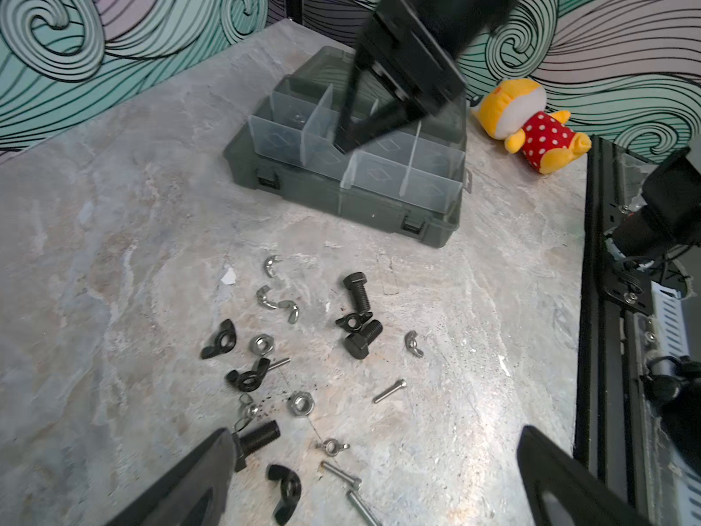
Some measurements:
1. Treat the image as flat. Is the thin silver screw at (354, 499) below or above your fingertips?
The thin silver screw at (354, 499) appears below the fingertips in the image.
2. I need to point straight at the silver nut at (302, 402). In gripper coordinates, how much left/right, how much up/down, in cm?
To line the gripper up with the silver nut at (302, 402) in its own frame, it should move 6.9 centimetres to the left and 13.9 centimetres down.
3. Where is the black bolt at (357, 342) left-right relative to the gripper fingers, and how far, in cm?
Looks like 1.9 centimetres to the left.
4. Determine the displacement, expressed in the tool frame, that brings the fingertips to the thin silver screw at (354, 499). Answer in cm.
Shift 1.8 centimetres to the left, 17.9 centimetres down and 7.3 centimetres forward.
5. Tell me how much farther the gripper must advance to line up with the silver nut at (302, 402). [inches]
Roughly 5.1 inches.
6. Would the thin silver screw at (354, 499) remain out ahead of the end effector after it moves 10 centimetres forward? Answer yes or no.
no
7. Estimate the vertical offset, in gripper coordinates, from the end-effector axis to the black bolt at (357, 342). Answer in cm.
For the arm to point straight at the black bolt at (357, 342), its up/down shift in the gripper's frame is 10.6 centimetres down.
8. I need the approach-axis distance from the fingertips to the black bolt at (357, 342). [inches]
6.6 inches from the fingertips.
